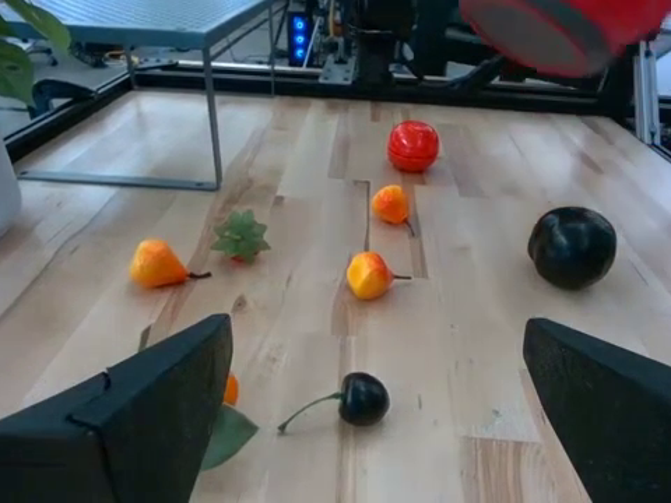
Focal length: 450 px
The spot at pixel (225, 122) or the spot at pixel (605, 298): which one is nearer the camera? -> Of the spot at pixel (225, 122) and the spot at pixel (605, 298), the shallower in depth is the spot at pixel (605, 298).
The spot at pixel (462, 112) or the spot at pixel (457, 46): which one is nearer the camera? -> Of the spot at pixel (462, 112) and the spot at pixel (457, 46), the shallower in depth is the spot at pixel (462, 112).
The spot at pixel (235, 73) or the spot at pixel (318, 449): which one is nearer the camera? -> Of the spot at pixel (235, 73) and the spot at pixel (318, 449), the shallower in depth is the spot at pixel (318, 449).
